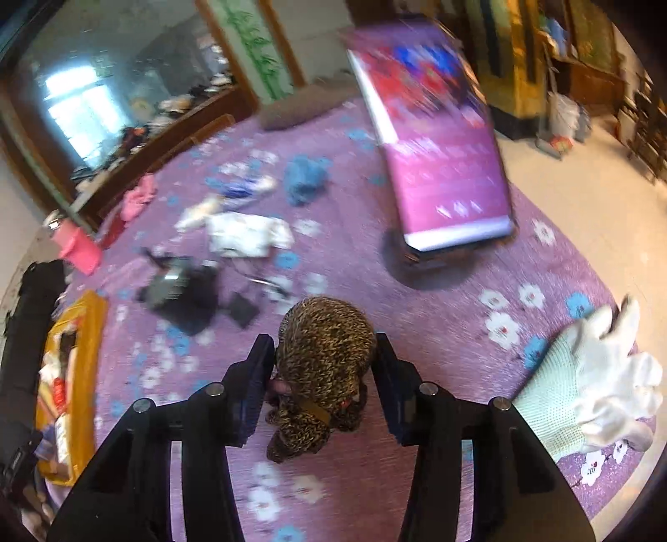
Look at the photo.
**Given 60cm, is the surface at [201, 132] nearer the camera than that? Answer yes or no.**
no

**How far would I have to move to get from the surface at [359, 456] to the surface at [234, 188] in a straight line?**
31.1cm

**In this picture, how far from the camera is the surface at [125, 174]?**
96.9cm

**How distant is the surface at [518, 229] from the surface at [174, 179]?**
65.1cm

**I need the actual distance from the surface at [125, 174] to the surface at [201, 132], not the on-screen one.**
47.1cm

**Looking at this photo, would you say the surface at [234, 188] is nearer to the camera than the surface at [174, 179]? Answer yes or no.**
yes

